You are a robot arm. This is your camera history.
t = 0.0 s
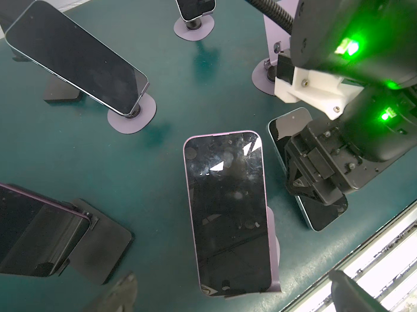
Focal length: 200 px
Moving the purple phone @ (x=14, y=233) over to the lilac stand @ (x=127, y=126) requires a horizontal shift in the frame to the right.
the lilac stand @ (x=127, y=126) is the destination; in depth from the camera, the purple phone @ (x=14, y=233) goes farther
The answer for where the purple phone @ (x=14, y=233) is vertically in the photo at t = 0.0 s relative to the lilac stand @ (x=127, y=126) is down.
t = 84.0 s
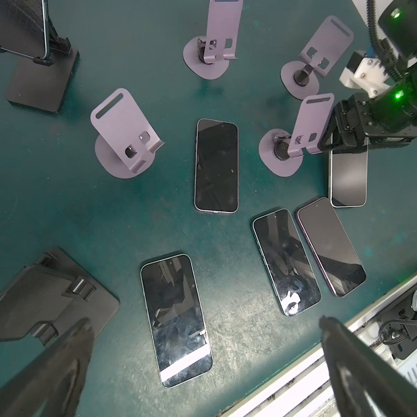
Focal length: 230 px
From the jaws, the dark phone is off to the right as seen in the photo.
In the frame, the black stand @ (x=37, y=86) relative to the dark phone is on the left.
